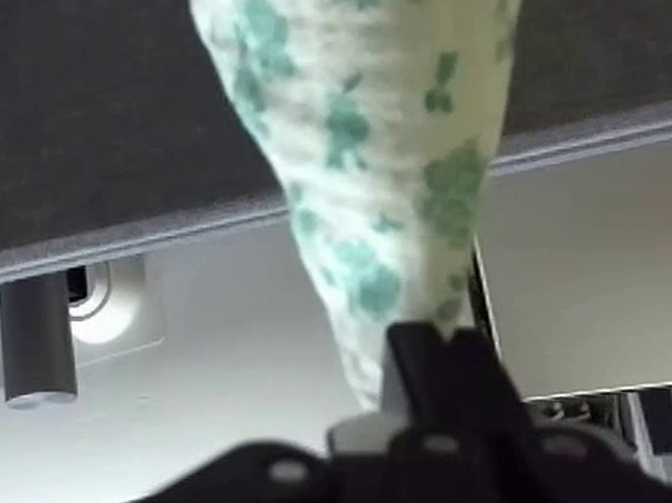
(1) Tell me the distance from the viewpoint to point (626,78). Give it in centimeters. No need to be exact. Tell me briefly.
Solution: Point (626,78) sits 55 cm from the camera.
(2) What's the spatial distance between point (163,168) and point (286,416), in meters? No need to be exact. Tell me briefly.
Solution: Point (163,168) and point (286,416) are 0.32 m apart.
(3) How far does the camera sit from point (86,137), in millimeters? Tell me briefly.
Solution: From where the picture was taken, point (86,137) is about 594 mm away.
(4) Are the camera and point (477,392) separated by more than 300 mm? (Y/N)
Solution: N
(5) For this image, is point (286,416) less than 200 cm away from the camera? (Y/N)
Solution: Y
